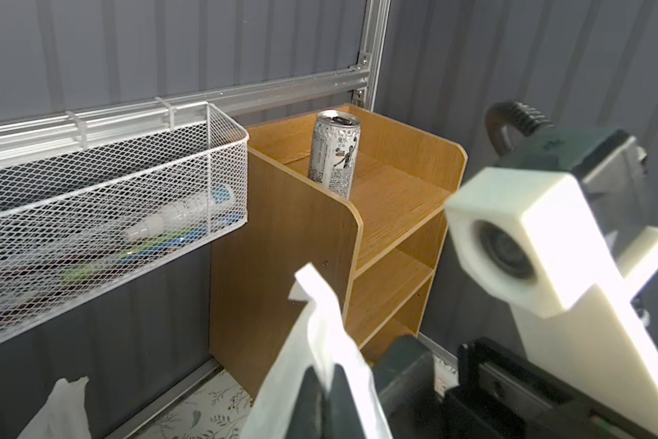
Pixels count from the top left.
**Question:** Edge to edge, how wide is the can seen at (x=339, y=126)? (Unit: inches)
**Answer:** 2.1

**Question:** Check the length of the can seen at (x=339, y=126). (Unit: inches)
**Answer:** 3.4

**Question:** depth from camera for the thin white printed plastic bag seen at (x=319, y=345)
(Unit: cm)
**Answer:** 9.2

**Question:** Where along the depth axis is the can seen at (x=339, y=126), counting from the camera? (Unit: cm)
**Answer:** 45.6

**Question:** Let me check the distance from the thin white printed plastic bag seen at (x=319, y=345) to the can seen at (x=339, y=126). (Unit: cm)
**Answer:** 37.3

